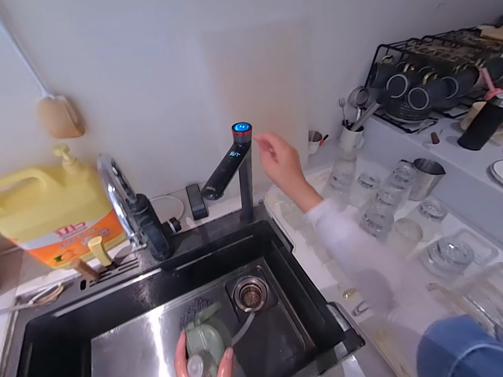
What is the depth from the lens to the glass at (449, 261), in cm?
46.6
